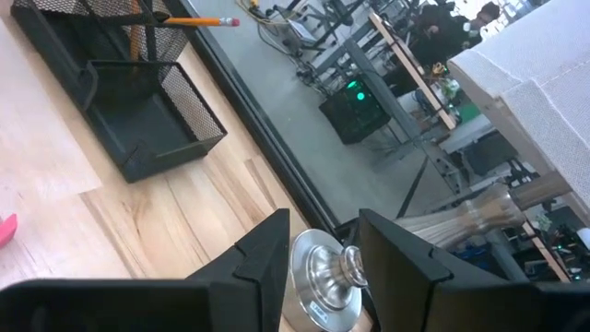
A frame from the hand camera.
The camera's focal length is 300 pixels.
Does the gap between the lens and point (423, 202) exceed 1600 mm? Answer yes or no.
yes
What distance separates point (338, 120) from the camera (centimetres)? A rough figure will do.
278 cm
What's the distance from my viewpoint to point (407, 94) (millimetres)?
2932 mm
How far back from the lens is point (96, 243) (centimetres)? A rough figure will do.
24 cm
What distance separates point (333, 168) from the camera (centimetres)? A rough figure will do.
241 cm
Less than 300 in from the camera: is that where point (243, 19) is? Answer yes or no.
yes
